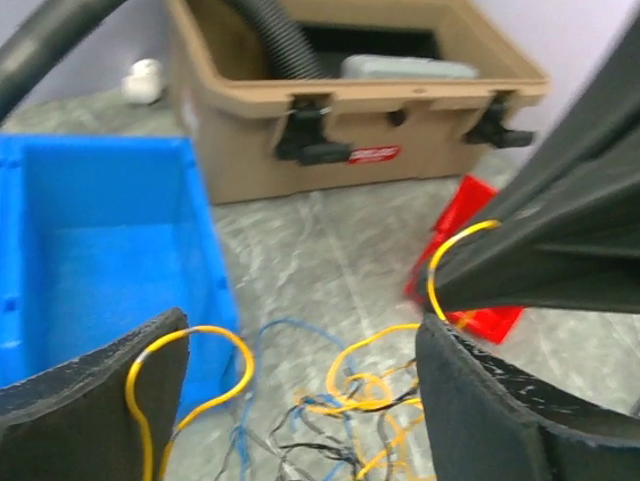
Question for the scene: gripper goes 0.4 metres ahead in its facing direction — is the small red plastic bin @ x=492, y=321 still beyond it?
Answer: no
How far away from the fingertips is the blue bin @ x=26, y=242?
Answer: 0.325 metres
